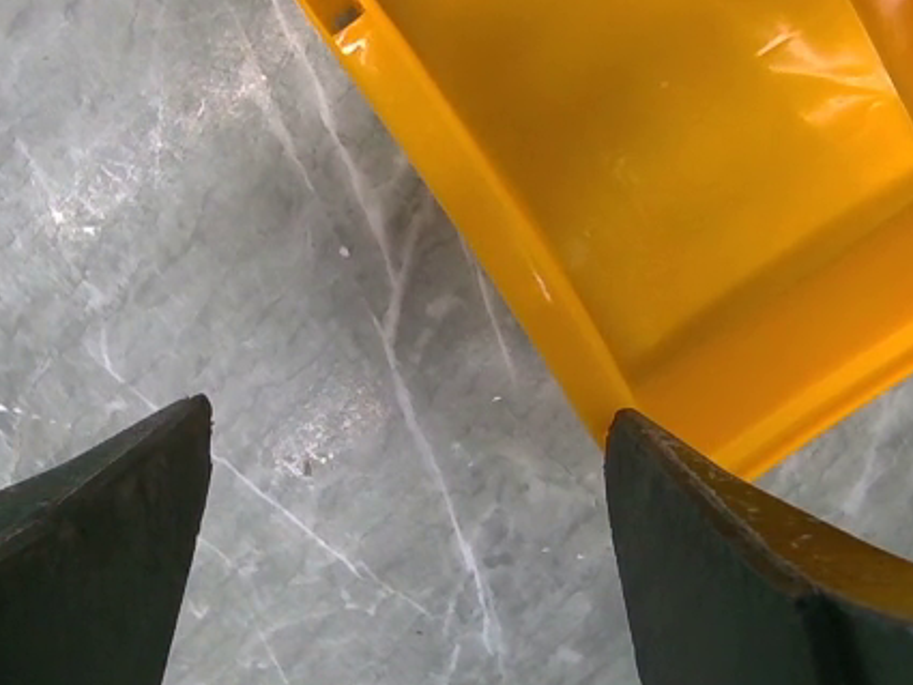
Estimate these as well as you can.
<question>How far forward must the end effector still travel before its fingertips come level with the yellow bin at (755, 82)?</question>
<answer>10.1 centimeters in the pointing direction.</answer>
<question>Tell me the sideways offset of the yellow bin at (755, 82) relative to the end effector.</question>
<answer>Looks like 8.4 centimeters right.</answer>
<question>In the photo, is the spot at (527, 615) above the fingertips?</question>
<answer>No.</answer>
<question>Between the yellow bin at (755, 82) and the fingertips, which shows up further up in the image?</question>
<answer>The yellow bin at (755, 82) is further up in the image.</answer>
